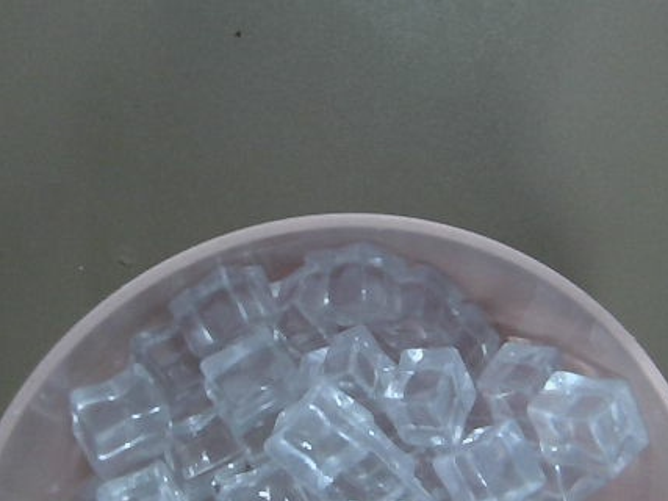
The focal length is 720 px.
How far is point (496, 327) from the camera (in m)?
0.230
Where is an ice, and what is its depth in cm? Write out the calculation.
Position in the image: (119, 412)
Opposite edges: (77, 441), (164, 402)
Apparent size = √((164 - 77)² + (441 - 402)²) = 95 px
Physical size ≈ 2.8 cm
Distance from the camera = focal length · physical size / apparent size = 720 · 2.8 / 95 = 21.2 cm
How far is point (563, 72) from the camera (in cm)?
28.2
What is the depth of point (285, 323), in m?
0.224
